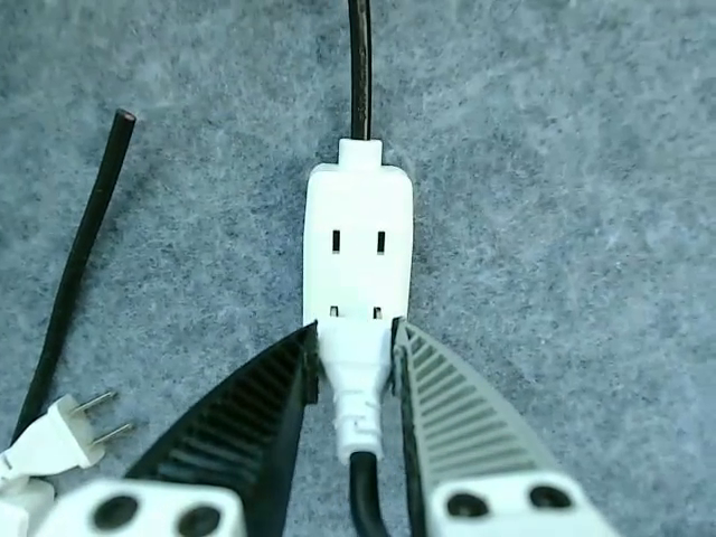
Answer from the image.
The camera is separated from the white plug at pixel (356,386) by 12.3cm.
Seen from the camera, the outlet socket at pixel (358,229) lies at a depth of 13.0cm.
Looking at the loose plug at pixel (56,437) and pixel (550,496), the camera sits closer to pixel (550,496).
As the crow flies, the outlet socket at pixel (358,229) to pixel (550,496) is 7.5cm.
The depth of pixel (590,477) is 17.5cm.
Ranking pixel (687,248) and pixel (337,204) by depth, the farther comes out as pixel (687,248).
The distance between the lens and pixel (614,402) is 16.7cm.
